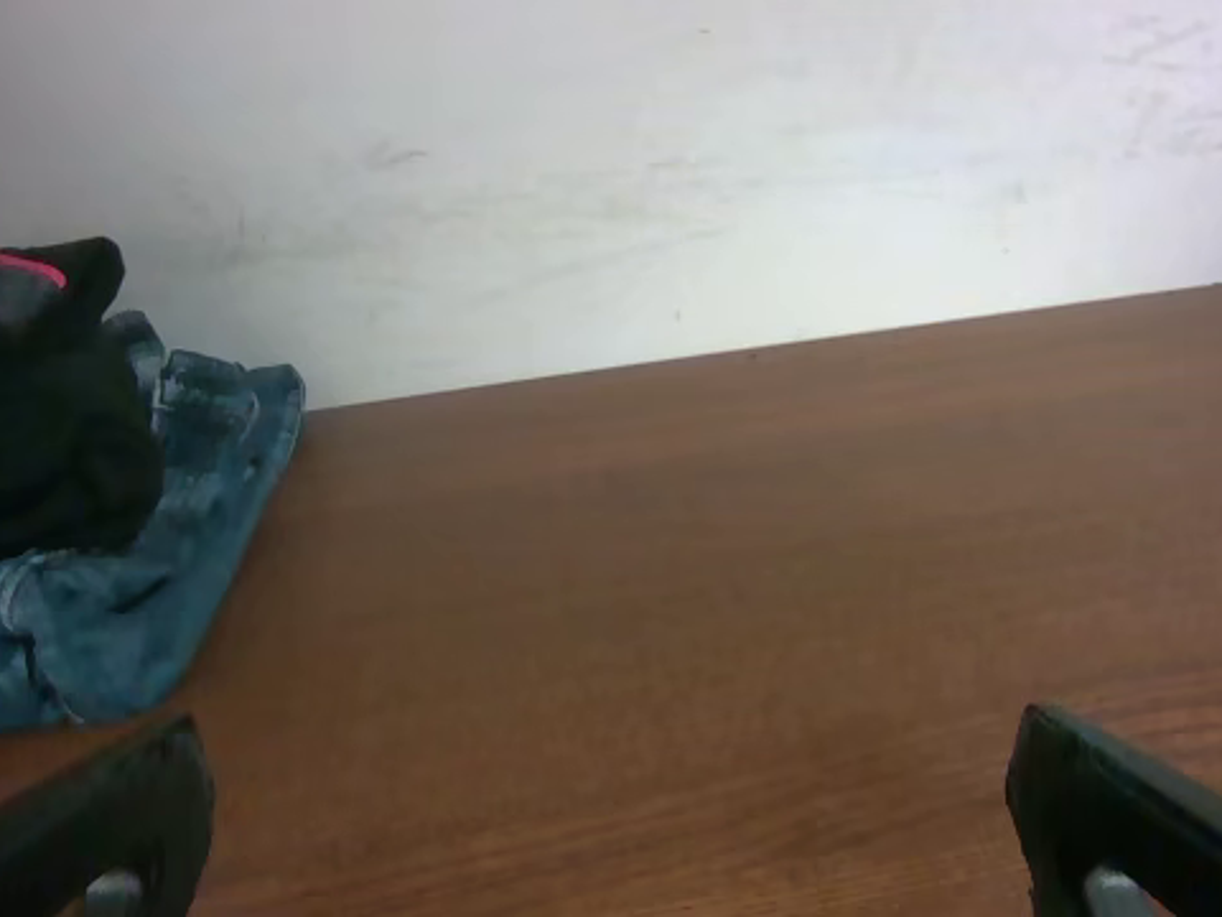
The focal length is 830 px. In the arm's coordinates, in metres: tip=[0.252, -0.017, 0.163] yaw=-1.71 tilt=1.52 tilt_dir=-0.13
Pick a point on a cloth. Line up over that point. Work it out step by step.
Cloth: at (49, 640)
Spot straight below the gripper: below the image
Gap right in the image: about -0.236 m
Gap up in the image: about 0.182 m
Image right, in the arm's axes = (cos(yaw), sin(yaw)) = (cos(-1.71), sin(-1.71)) = (-0.139, -0.990)
Image up, in the arm's axes = (-sin(yaw), cos(yaw)) = (0.990, -0.139)
Move = gap right * image right + gap up * image up = -0.236 * (-0.139, -0.990) + 0.182 * (0.990, -0.139) = (0.213, 0.208) m
Goal = tip + move = (0.252, -0.017) + (0.213, 0.208) = (0.465, 0.191) m
Length of the move = sqrt(0.213^2 + 0.208^2) = 0.298 m
Already lined up (within 0.02 m)? 0.298 >= 0.02, so no
